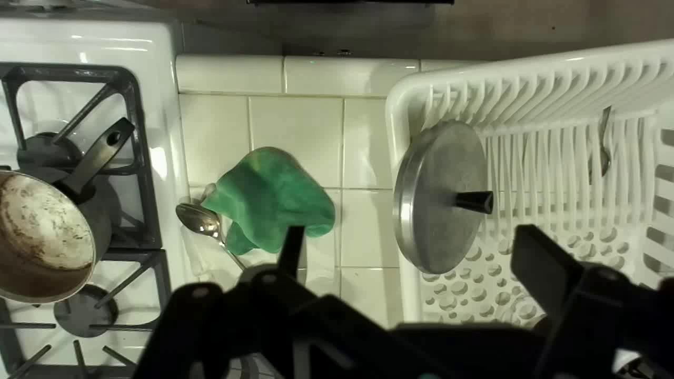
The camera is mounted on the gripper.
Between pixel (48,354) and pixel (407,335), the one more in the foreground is pixel (407,335).
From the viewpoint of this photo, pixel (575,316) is 9.0 cm away.
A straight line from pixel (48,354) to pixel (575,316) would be 71.8 cm long.
